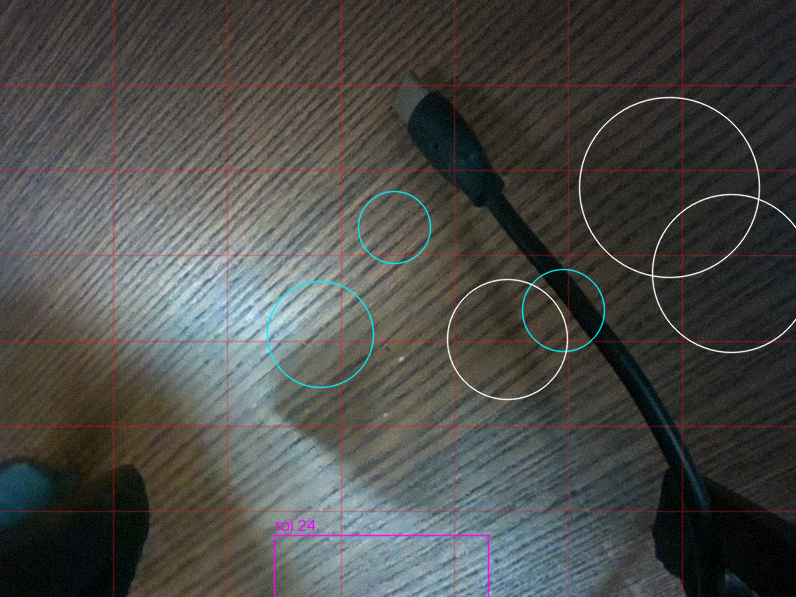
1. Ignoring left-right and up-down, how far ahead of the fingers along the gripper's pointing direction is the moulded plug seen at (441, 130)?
Something like 26 mm.
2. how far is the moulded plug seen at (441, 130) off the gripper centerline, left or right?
I'd say 5 mm to the right.
